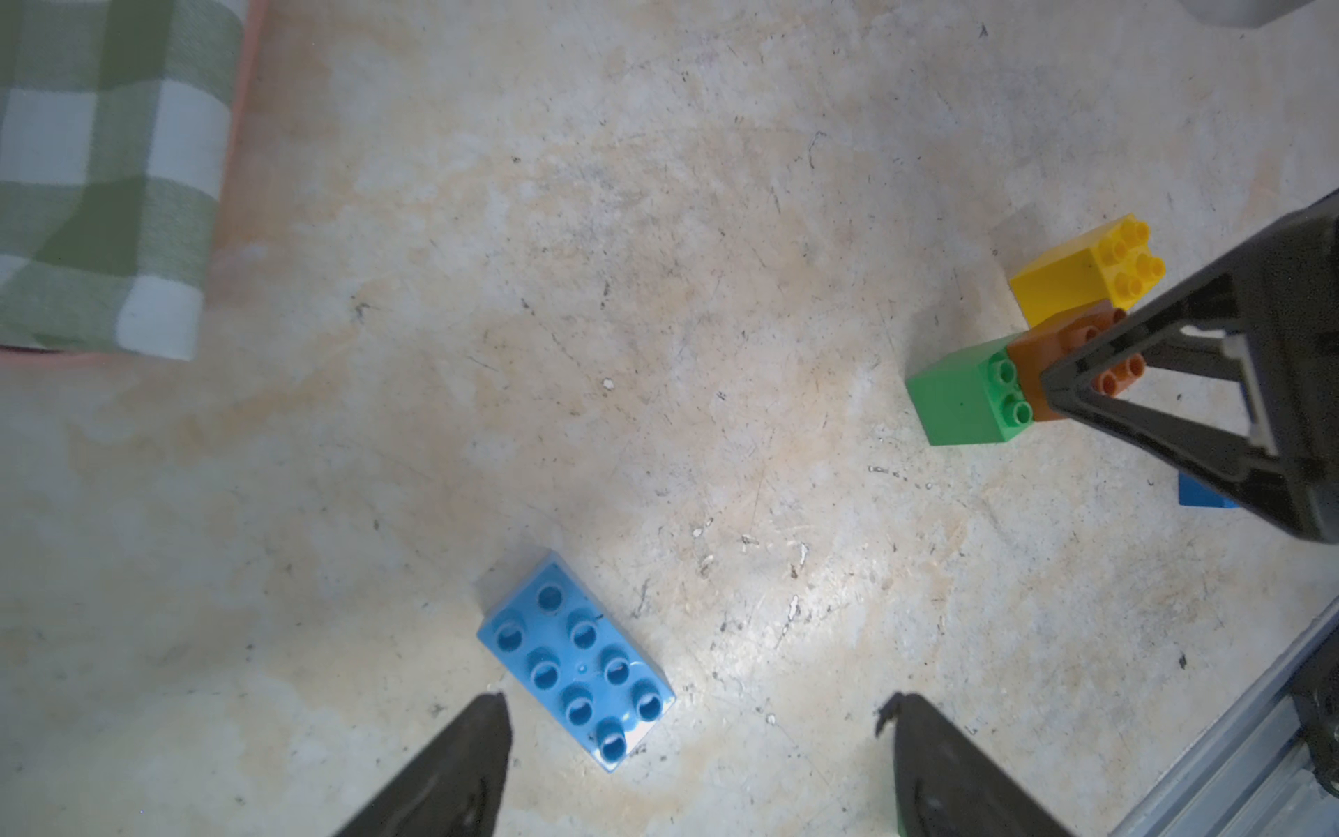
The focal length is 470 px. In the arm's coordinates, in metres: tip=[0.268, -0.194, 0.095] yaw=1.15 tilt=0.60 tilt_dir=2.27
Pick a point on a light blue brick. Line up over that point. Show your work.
Light blue brick: pixel (576, 665)
Going straight down, the gripper lands at: (619, 599)
Gap right in the image: about -0.016 m
Gap up in the image: about -0.015 m
Image right, in the arm's axes = (cos(yaw), sin(yaw)) = (cos(1.15), sin(1.15)) = (0.408, 0.913)
Image up, in the arm's axes = (-sin(yaw), cos(yaw)) = (-0.913, 0.408)
Move = gap right * image right + gap up * image up = -0.016 * (0.408, 0.913) + (-0.015) * (-0.913, 0.408) = (0.007, -0.021) m
Target = tip + move = (0.268, -0.194) + (0.007, -0.021) = (0.275, -0.215) m
Length of the move = sqrt(0.007^2 + (-0.021)^2) = 0.022 m
Lined up to begin with (within 0.02 m)? 0.022 >= 0.02, so no
